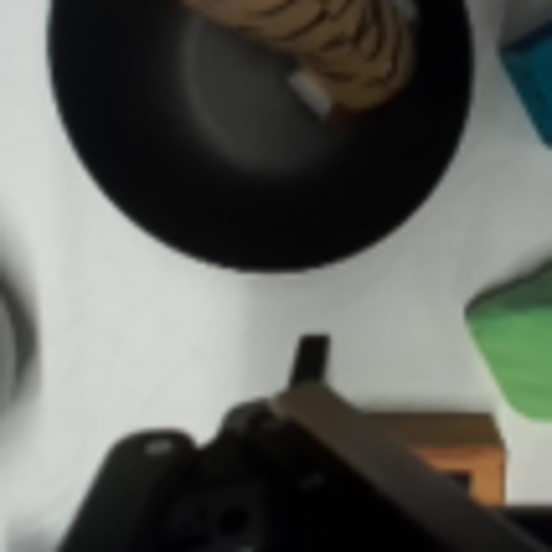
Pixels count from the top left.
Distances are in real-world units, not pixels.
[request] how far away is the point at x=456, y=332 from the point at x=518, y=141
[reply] 11.4 cm
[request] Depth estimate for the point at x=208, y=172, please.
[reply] 33.2 cm
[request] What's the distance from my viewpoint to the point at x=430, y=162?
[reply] 27.2 cm
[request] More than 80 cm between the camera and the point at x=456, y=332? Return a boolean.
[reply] false
